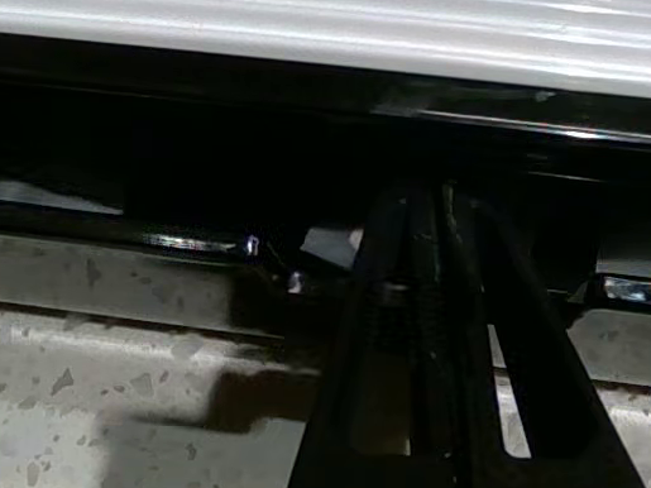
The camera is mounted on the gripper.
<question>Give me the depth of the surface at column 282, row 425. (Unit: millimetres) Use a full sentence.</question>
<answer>From where the picture was taken, the surface at column 282, row 425 is about 157 millimetres away.</answer>
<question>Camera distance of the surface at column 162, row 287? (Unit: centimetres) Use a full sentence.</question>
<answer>Along the camera's viewing axis, the surface at column 162, row 287 is 13.0 centimetres out.</answer>
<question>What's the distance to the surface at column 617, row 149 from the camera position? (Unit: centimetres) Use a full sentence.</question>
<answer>From the lens, the surface at column 617, row 149 is about 10.0 centimetres away.</answer>
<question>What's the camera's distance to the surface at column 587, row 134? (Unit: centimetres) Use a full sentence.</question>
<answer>The surface at column 587, row 134 lies at roughly 10.0 centimetres from the camera.</answer>
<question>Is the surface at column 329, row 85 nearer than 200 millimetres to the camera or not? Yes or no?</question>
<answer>yes</answer>
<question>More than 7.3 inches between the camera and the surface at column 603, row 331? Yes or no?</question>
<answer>no</answer>
